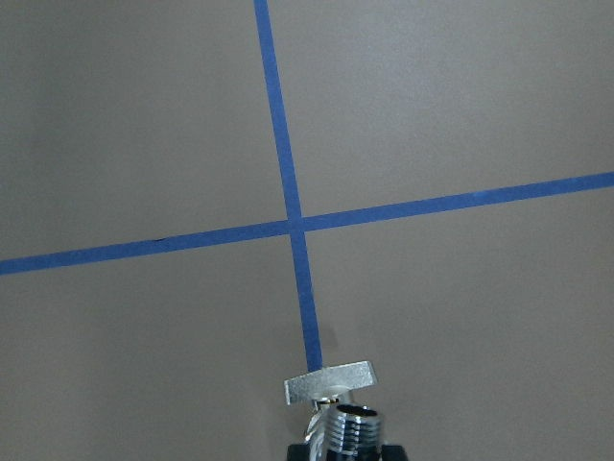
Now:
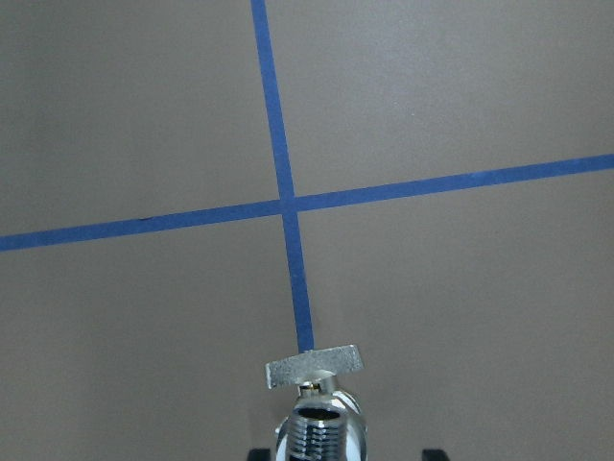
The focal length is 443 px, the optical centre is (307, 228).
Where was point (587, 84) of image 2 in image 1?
[585, 104]
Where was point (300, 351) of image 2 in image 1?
[311, 367]
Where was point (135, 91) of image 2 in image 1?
[147, 116]
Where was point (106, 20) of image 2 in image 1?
[118, 47]
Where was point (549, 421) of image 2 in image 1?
[551, 433]
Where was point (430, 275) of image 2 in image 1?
[434, 292]
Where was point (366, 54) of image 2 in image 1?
[370, 77]
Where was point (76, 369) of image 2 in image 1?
[93, 386]
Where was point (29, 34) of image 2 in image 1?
[44, 61]
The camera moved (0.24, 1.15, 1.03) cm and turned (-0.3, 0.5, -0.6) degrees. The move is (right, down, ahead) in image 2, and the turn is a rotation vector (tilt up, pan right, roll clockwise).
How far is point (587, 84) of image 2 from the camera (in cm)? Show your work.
Same point in image 1: (585, 104)
Lens distortion: small
Without the rotation = (585, 104) rotated by (0.3, -0.5, 0.6) degrees = (581, 105)
Shift in y = 105 - 84 = 21 px
Pixels from centre = 105 - 228 = -123 px
Depth = (focal length × move down - pixels from centre × move ahead) / shift = (443 × 1.15 - (-123) × 1.03) / 21 = (509.45 - (-126.69)) / 21 = 636.14 / 21 = 30.3 cm
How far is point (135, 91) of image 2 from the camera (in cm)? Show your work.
Same point in image 1: (147, 116)
Lens distortion: small
Without the rotation = (147, 116) rotated by (0.3, -0.5, 0.6) degrees = (144, 111)
Shift in y = 111 - 91 = 20 px
Pixels from centre = 111 - 228 = -117 px
Depth = (focal length × move down - pixels from centre × move ahead) / shift = (443 × 1.15 - (-117) × 1.03) / 20 = (509.45 - (-120.51)) / 20 = 629.96 / 20 = 31.5 cm
